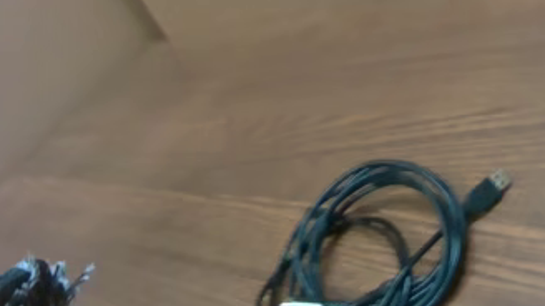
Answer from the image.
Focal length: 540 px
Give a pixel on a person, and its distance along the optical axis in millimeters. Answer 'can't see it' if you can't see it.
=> can't see it
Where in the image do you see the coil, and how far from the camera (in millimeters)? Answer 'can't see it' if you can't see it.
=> (368, 253), 418 millimetres
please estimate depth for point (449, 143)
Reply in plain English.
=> I'd say 454 millimetres.
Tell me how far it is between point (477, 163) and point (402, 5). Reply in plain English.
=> Just about 343 millimetres.
